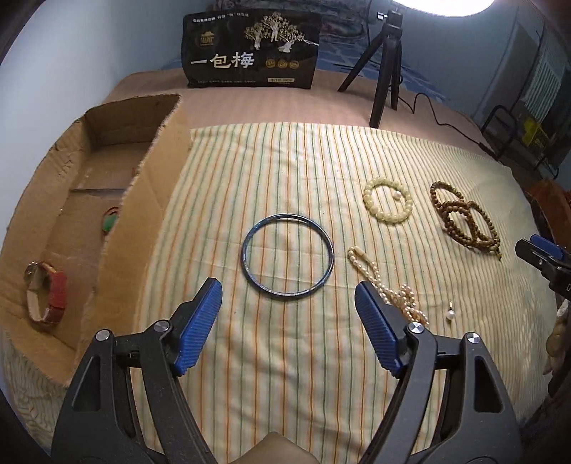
Say the depth of the striped cloth at 285,160. (in centimetres)
22.0 centimeters

Taking 30 centimeters as the threshold, is the loose pearl at 449,315 beyond it from the camera?
no

Please tell me the depth of the black printed bag at 249,46 as seen from the camera. (in centimetres)
26.8 centimeters

Depth of the cardboard box at 135,213 from the viewer in centimetres?
11.9 centimeters

